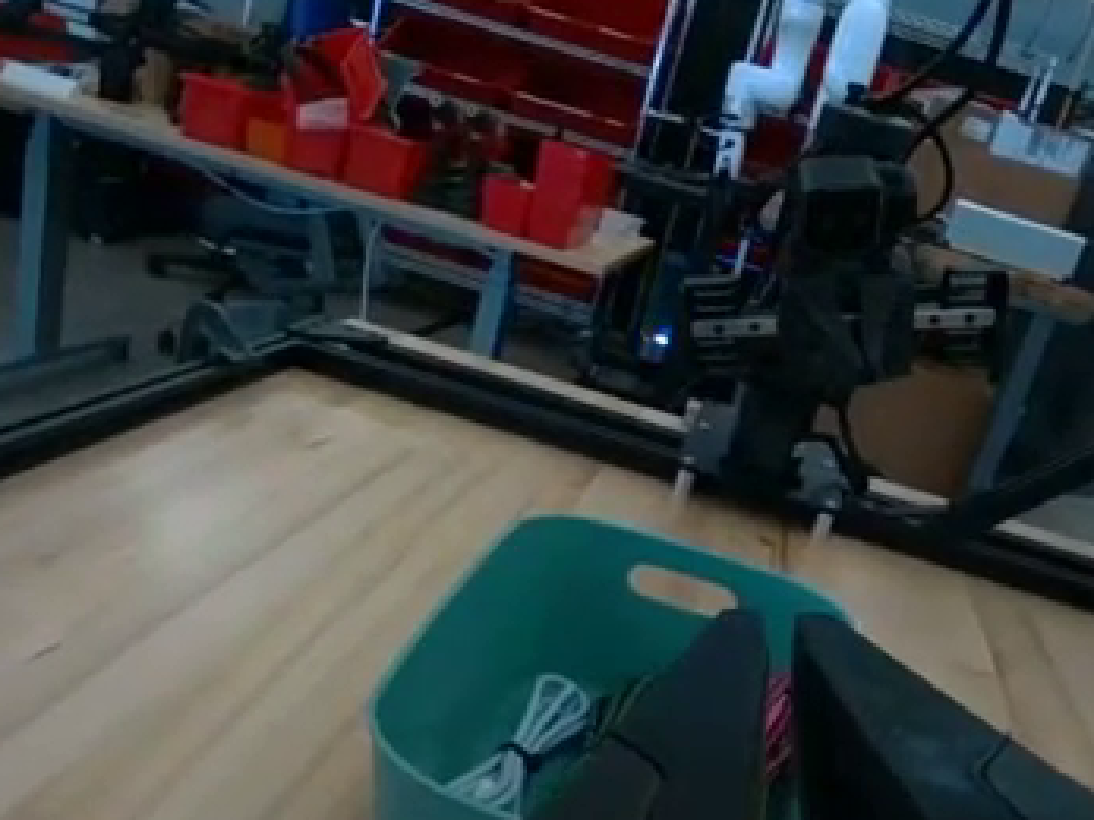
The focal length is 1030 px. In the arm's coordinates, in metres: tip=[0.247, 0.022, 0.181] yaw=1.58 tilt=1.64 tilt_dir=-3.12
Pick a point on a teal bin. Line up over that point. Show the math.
Teal bin: at (547, 610)
Going straight down, the gripper lands: below the picture
Gap right in the picture ≈ -0.036 m
Gap up in the picture ≈ 0.302 m
Picture right, in the arm's axes = (cos(yaw), sin(yaw)) = (cos(1.58), sin(1.58)) = (-0.009, 1.000)
Picture up, in the arm's axes = (-sin(yaw), cos(yaw)) = (-1.000, -0.009)
Move = gap right × picture right + gap up × picture up = -0.036 × (-0.009, 1.000) + 0.302 × (-1.000, -0.009) = (-0.302, -0.039) m
Target = tip + move = (0.247, 0.022) + (-0.302, -0.039) = (-0.055, -0.017) m
Length of the move = √((-0.302)² + (-0.039)²) = 0.305 m
Lined up already (within 0.02 m)? 0.305 ≥ 0.02, so no
